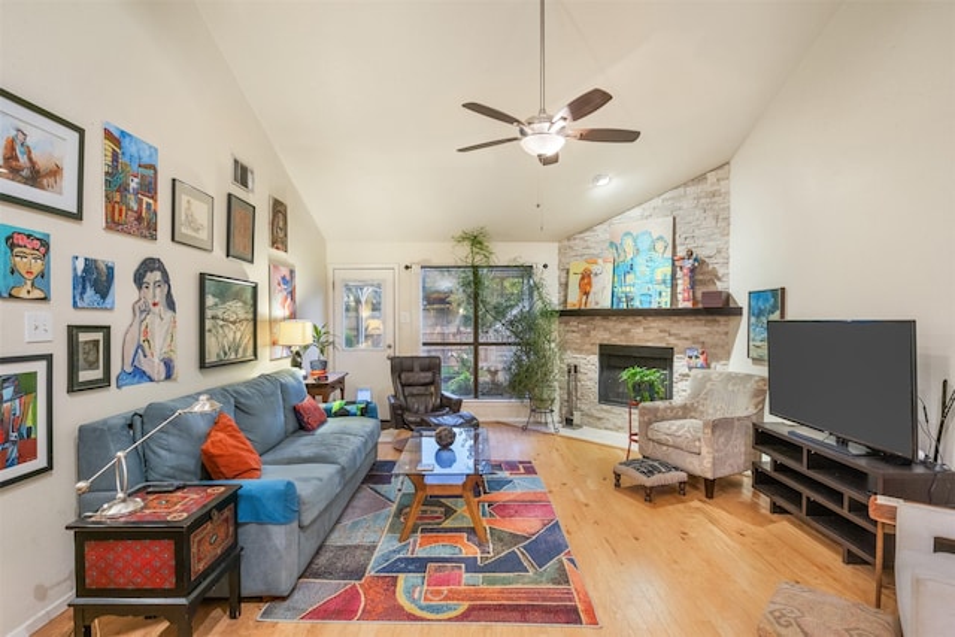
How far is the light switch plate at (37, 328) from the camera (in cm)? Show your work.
Edge pixels: (38, 310), (38, 343)
Physical size ≈ 14.3 cm
Size in the image = 343 - 310 = 33 px
Focal length ≈ 440 px
Depth = focal length * physical size / size in the image = 440 * 14.3 / 33 = 190.7 cm
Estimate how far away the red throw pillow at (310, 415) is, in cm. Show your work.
Edge pixels: (299, 402), (319, 428)
Physical size ≈ 27.6 cm
Size in the image = sqrt((319 - 299)^2 + (428 - 402)^2) = 33 px
Depth = focal length * physical size / size in the image = 440 * 27.6 / 33 = 368.0 cm
